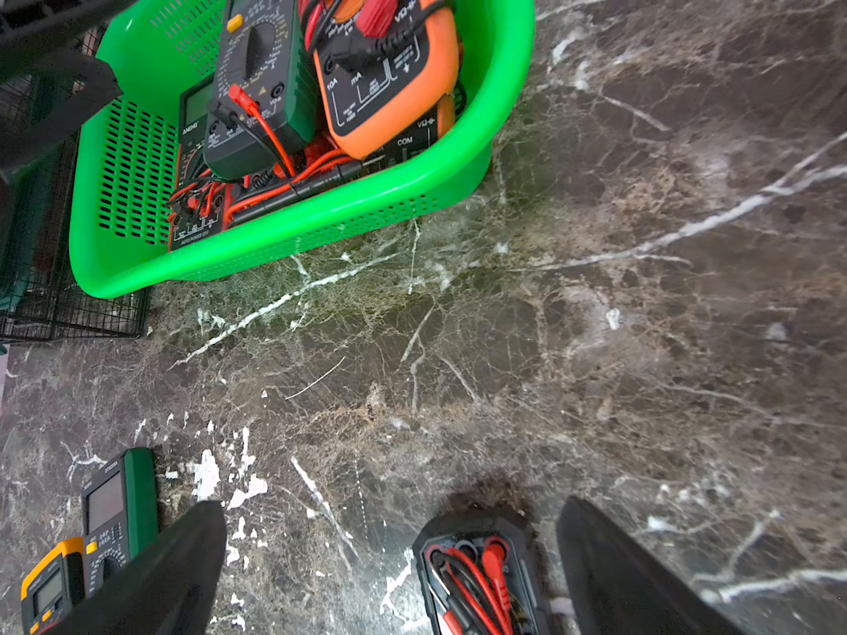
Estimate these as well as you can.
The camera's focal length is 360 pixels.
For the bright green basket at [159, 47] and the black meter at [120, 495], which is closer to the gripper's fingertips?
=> The black meter.
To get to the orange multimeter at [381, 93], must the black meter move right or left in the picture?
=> Right.
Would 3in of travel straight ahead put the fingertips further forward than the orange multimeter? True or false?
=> False.
